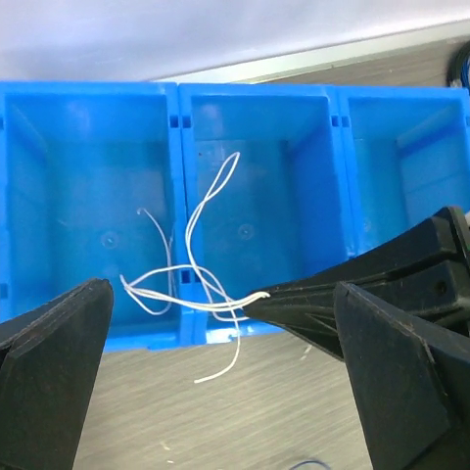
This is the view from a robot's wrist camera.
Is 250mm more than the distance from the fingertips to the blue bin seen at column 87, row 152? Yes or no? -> No
